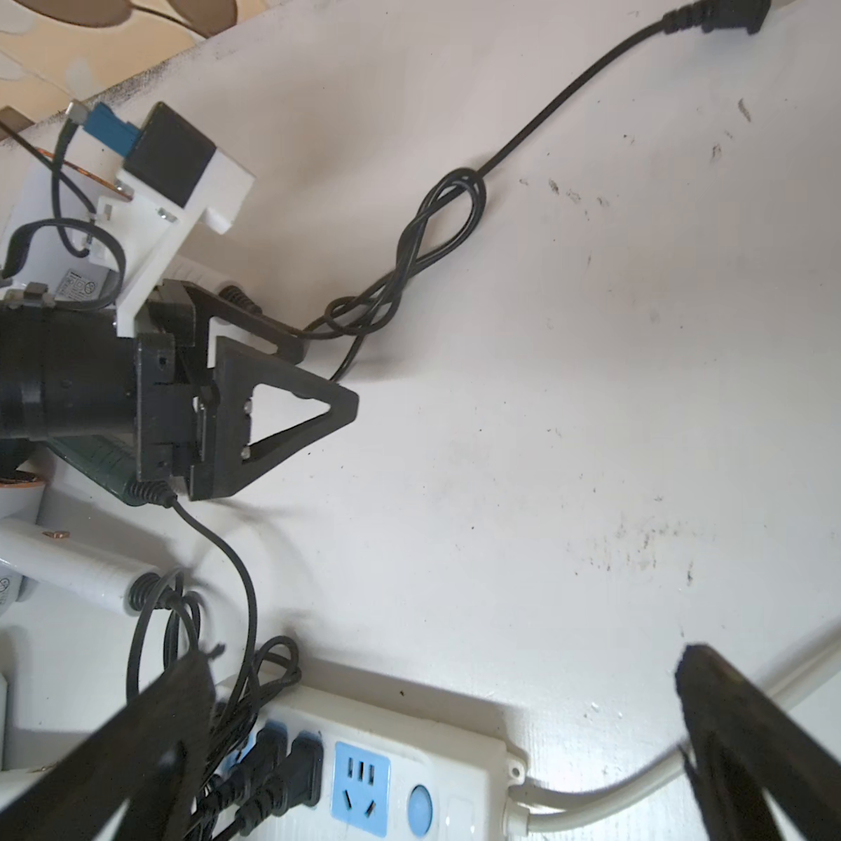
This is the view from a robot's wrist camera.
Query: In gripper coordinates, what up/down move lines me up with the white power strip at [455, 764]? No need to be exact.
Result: 15 centimeters down
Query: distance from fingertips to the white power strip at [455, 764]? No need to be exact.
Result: 16 centimeters
